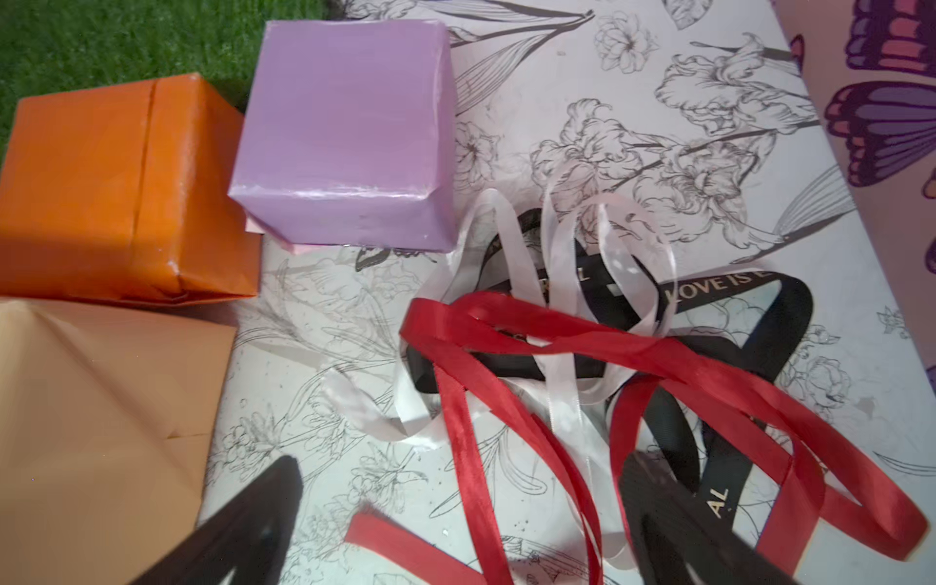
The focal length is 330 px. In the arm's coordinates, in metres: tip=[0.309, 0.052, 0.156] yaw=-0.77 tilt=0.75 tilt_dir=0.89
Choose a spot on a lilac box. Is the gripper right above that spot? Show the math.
Lilac box: pixel (346, 155)
Going straight down, the gripper lands at: (477, 423)
Error right in the picture ≈ -0.078 m
Error up in the picture ≈ 0.152 m
Picture right, in the arm's axes = (cos(yaw), sin(yaw)) = (cos(-0.77), sin(-0.77)) = (0.718, -0.696)
Picture up, in the arm's axes = (-sin(yaw), cos(yaw)) = (0.696, 0.718)
Move = error right * picture right + error up * picture up = -0.078 * (0.718, -0.696) + 0.152 * (0.696, 0.718) = (0.050, 0.163) m
New position = tip + move = (0.309, 0.052) + (0.050, 0.163) = (0.359, 0.215) m
Length of the move = sqrt(0.050^2 + 0.163^2) = 0.170 m
Lined up (within 0.02 m)? 0.170 >= 0.02, so no
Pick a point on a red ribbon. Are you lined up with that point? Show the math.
Red ribbon: pixel (729, 397)
Going straight down, the gripper lands at: (477, 423)
Error right in the picture ≈ 0.163 m
Error up in the picture ≈ 0.019 m
Picture right, in the arm's axes = (cos(yaw), sin(yaw)) = (cos(-0.77), sin(-0.77)) = (0.718, -0.696)
Picture up, in the arm's axes = (-sin(yaw), cos(yaw)) = (0.696, 0.718)
Move = error right * picture right + error up * picture up = 0.163 * (0.718, -0.696) + 0.019 * (0.696, 0.718) = (0.130, -0.100) m
New position = tip + move = (0.309, 0.052) + (0.130, -0.100) = (0.439, -0.048) m
Length of the move = sqrt(0.130^2 + (-0.100)^2) = 0.164 m
Lined up (within 0.02 m)? 0.164 >= 0.02, so no
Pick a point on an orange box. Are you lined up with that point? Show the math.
Orange box: pixel (122, 222)
Going straight down, the gripper lands at: (477, 423)
Error right in the picture ≈ -0.216 m
Error up in the picture ≈ 0.112 m
Picture right, in the arm's axes = (cos(yaw), sin(yaw)) = (cos(-0.77), sin(-0.77)) = (0.718, -0.696)
Picture up, in the arm's axes = (-sin(yaw), cos(yaw)) = (0.696, 0.718)
Move = error right * picture right + error up * picture up = -0.216 * (0.718, -0.696) + 0.112 * (0.696, 0.718) = (-0.077, 0.231) m
New position = tip + move = (0.309, 0.052) + (-0.077, 0.231) = (0.232, 0.283) m
Length of the move = sqrt((-0.077)^2 + 0.231^2) = 0.243 m
Lined up (within 0.02 m)? 0.243 >= 0.02, so no
